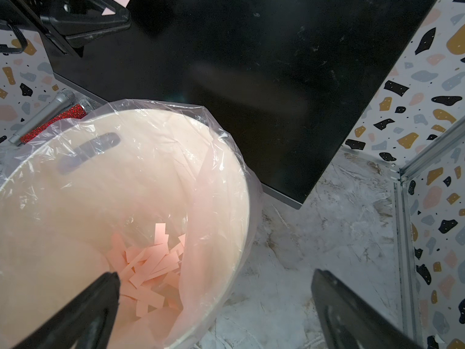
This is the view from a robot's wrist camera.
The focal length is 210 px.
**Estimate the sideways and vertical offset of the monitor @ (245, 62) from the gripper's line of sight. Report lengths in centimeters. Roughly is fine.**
Right: 3 centimeters, up: 8 centimeters

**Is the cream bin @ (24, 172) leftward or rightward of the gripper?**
Left

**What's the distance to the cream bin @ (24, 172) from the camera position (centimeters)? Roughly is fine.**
About 23 centimeters

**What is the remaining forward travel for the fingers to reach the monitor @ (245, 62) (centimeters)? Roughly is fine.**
About 21 centimeters

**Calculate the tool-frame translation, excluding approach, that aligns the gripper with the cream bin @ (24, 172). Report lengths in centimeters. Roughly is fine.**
Left: 22 centimeters, down: 2 centimeters

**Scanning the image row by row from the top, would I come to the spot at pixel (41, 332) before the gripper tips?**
No

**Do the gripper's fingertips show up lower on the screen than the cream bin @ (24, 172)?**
Yes

